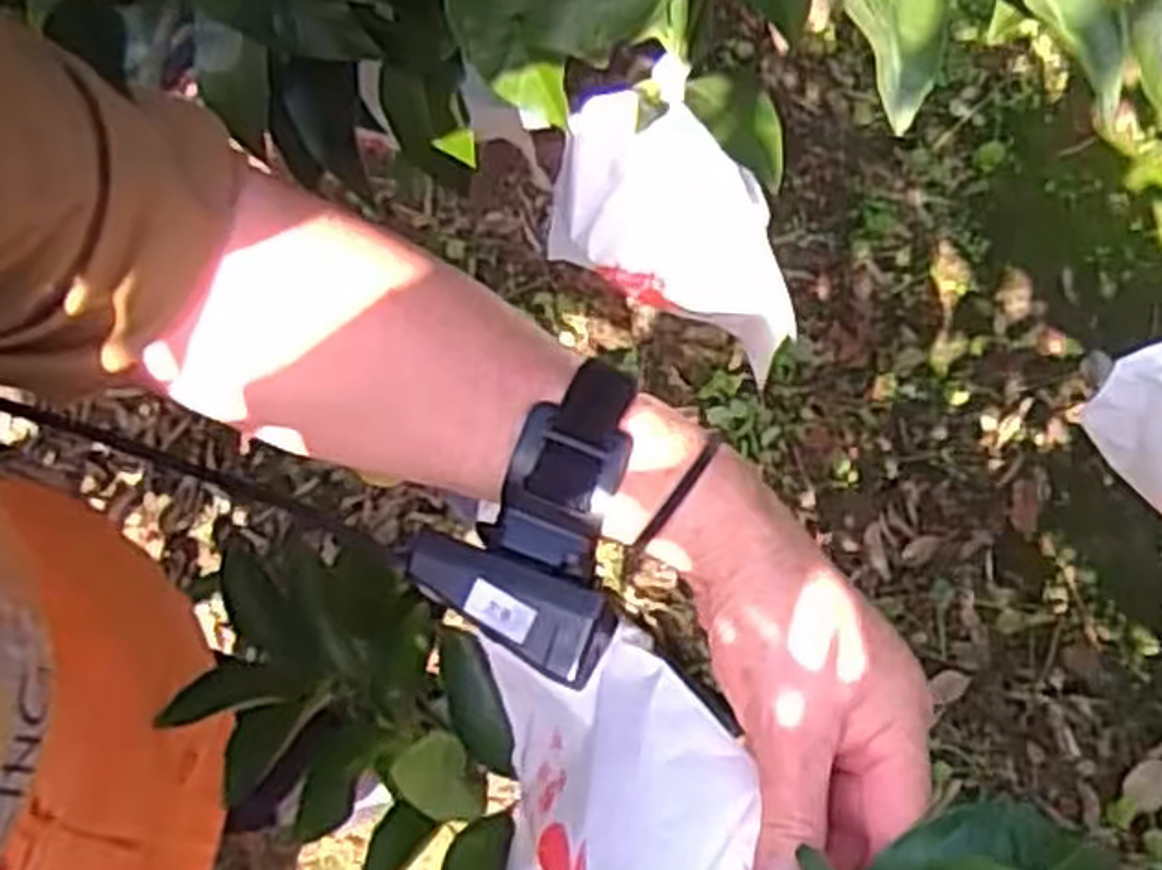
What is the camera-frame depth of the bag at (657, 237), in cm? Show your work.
Edges: (556, 175), (796, 320)
Real size across the line of sight ≈ 12.6 cm
Size in pixels = √((796 − 556)² + (320 − 175)²) = 280 px
Focal length ≈ 1180 px
Depth = focal length × real size / size in pixels = 1180 × 12.6 / 280 = 53.1 cm
